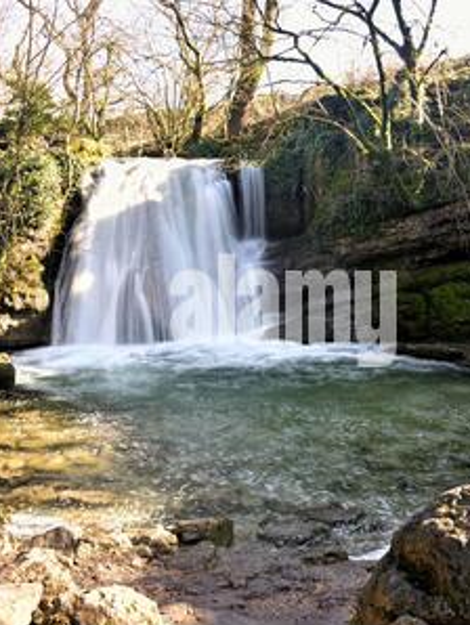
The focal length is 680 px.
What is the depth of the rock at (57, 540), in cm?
404.3
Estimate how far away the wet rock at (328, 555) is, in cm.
410.9
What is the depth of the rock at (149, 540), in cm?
423.2
